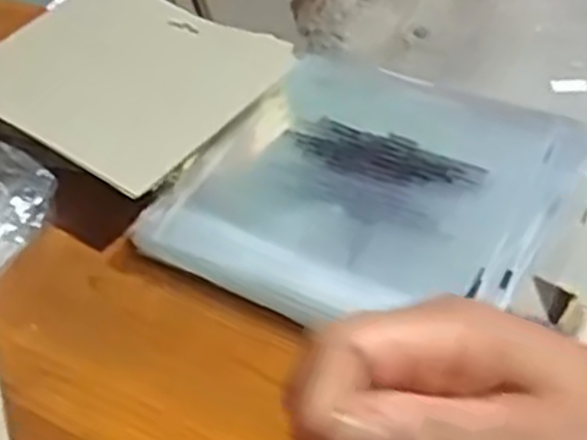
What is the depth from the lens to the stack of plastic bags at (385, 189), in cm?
56.7
